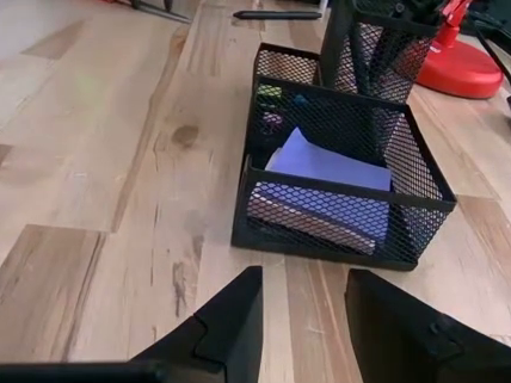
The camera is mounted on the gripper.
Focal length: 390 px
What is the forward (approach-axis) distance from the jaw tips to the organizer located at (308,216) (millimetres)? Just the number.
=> 99
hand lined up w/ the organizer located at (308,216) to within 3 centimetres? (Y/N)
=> Y
